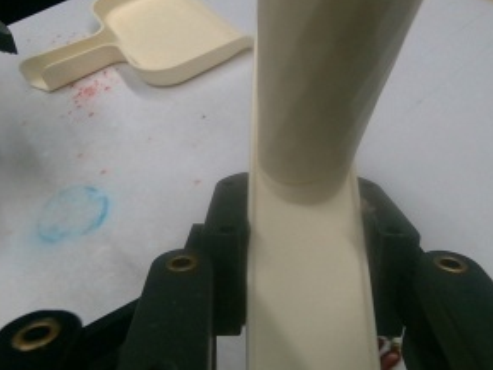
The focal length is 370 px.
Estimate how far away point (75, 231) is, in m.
0.238
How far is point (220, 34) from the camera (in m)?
0.349
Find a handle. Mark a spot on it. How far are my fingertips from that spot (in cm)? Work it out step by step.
Where the fingertips would meet: at (293, 215), depth ≈ 11.2 cm
Handle: at (62, 65), depth ≈ 32.0 cm
Ahead = object depth − fingertip depth = 32.0 − 11.2 = 20.8 cm
Right of the fingertips ≈ -18.4 cm
Down from the fingertips ≈ -11.8 cm
Distance = √(ahead² + right² + down²) = √(20.8² + (-18.4)² + (-11.8)²) = 30.2 cm
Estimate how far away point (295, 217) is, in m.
0.091
